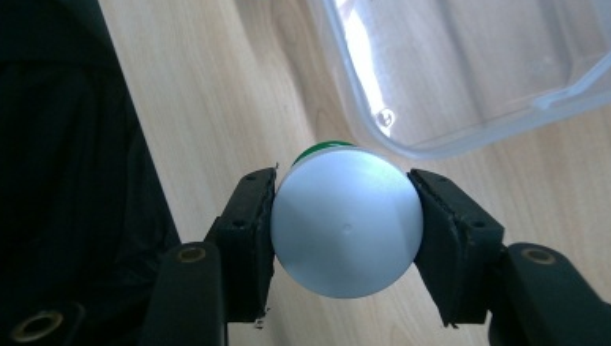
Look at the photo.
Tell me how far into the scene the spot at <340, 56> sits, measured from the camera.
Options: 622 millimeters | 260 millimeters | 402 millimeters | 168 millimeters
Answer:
260 millimeters
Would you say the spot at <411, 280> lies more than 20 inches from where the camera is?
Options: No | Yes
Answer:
No
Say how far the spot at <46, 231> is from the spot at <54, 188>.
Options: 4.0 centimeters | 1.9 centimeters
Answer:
4.0 centimeters
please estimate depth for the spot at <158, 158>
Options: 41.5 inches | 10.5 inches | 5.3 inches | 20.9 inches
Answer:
10.5 inches
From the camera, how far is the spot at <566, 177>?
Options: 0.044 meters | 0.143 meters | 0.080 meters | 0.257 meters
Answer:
0.257 meters
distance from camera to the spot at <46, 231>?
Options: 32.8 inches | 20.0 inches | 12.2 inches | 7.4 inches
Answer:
12.2 inches
